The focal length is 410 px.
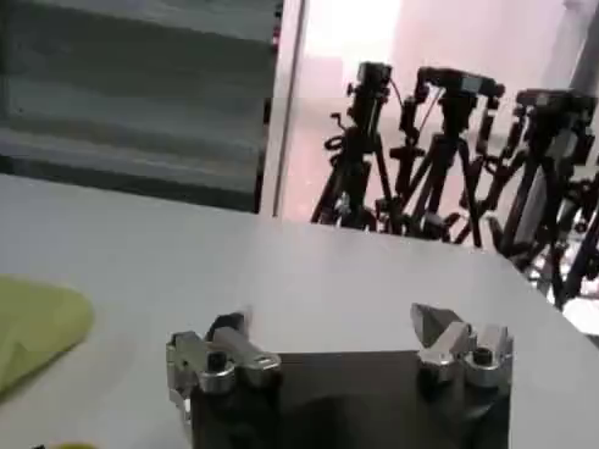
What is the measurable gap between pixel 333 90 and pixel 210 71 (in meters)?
0.411

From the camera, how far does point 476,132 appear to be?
4.135ft

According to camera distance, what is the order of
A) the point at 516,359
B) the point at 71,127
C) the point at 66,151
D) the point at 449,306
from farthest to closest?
the point at 71,127, the point at 66,151, the point at 449,306, the point at 516,359

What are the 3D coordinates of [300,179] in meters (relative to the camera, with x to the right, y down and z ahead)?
(0.007, -0.160, 1.469)

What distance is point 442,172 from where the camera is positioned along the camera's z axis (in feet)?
3.882

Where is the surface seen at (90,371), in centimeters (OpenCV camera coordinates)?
(-13.4, 9.4, 26.5)

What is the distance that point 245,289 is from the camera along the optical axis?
390mm

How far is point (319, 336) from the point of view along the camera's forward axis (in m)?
0.335

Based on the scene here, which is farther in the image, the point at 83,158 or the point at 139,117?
the point at 139,117

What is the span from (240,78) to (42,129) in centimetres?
59.7

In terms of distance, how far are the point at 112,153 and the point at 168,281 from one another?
81.7 centimetres

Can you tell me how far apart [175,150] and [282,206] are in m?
0.440

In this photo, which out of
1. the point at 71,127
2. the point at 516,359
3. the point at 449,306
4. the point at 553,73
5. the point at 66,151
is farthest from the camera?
the point at 553,73

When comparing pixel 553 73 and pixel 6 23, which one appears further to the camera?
pixel 553 73

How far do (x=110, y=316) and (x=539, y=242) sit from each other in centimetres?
117.7

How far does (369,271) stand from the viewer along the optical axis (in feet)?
1.540

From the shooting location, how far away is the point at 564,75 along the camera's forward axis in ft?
4.834

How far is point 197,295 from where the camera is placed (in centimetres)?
36.9

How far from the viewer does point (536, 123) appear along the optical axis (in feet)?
3.694

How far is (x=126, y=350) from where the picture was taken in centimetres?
28.8

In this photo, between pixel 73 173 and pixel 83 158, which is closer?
pixel 83 158

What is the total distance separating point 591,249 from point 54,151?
1.533 m

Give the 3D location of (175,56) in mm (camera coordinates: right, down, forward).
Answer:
(-388, -525, 1300)
